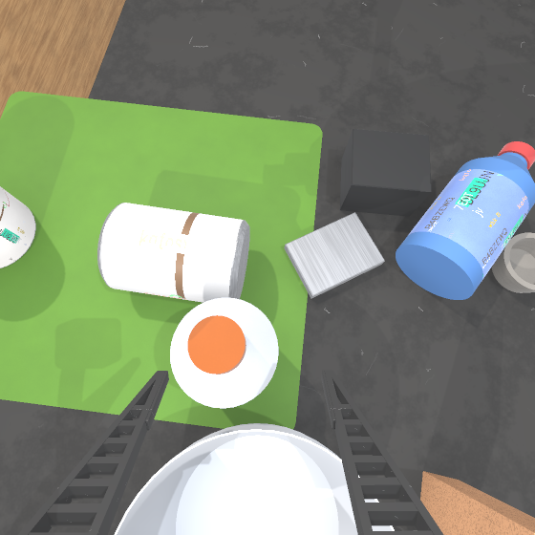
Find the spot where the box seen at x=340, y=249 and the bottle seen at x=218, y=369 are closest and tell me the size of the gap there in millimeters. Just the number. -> 54
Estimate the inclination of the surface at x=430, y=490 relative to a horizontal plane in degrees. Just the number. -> 90
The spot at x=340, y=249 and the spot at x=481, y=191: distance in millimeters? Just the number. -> 124
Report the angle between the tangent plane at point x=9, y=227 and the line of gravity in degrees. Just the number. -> 0
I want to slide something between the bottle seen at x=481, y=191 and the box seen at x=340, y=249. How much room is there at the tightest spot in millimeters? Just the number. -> 10
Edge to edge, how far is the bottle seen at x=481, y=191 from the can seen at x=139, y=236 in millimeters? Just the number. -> 131
